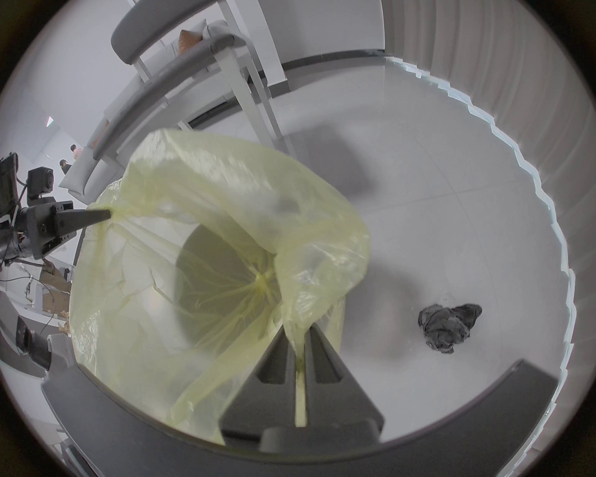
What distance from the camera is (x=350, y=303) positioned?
1.180 feet

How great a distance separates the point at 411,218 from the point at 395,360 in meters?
0.369

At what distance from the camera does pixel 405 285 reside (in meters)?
0.339

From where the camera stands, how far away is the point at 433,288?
0.316m

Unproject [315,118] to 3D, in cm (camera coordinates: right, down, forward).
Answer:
(8.2, -58.1, 66.4)

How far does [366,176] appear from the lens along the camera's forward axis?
0.476 m

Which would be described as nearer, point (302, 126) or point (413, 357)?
point (413, 357)

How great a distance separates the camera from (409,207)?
0.405 metres

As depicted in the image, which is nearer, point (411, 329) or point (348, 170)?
point (411, 329)

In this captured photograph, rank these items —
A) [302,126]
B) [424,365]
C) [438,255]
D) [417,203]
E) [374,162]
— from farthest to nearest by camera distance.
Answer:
[302,126] → [374,162] → [417,203] → [438,255] → [424,365]

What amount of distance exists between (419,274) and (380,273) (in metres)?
0.104

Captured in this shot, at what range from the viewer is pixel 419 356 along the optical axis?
10.54 inches

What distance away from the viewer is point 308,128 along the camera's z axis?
0.639 m

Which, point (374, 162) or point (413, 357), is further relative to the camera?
point (374, 162)

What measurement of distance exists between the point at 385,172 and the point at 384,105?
0.499m

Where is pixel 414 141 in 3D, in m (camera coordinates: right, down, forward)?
(0.453, -0.379, 0.484)

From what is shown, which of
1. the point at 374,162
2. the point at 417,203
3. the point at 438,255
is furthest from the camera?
the point at 374,162

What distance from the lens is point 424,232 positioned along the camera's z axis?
369 millimetres

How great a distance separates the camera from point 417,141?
0.481 metres

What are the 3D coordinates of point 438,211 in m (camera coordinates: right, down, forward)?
(0.409, -0.082, 0.377)

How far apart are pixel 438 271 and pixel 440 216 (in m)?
0.162

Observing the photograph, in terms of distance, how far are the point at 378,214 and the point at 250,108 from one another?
40.0 centimetres

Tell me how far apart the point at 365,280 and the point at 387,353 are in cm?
18.5
